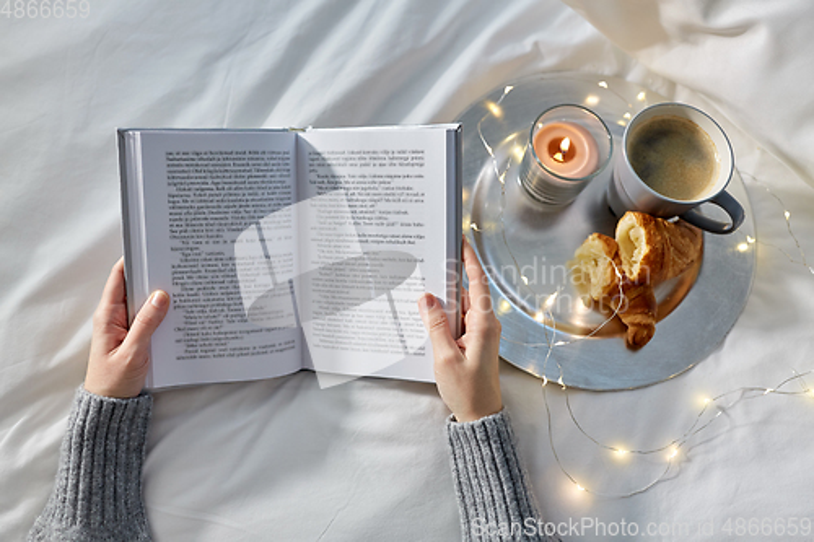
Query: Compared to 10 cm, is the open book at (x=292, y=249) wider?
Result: Yes
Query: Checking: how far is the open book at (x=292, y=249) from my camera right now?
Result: 50.1 cm
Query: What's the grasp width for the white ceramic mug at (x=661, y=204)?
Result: 10.8 cm
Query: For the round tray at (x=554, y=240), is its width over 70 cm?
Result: No
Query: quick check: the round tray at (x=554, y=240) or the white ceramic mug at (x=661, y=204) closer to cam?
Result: The white ceramic mug
